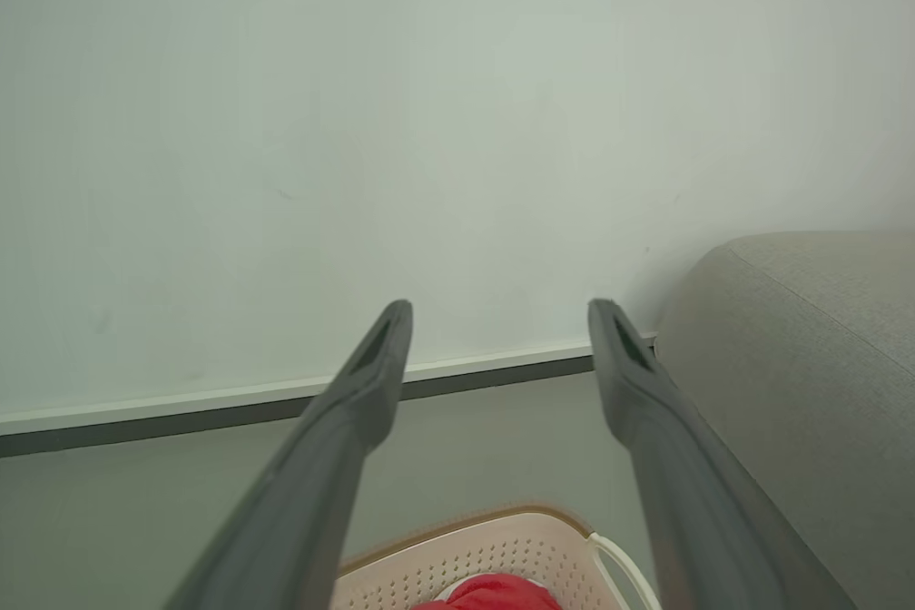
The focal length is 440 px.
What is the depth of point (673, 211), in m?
0.673
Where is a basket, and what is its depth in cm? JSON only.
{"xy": [525, 540], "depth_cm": 43.4}
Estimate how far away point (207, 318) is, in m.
0.511
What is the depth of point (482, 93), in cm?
49.1
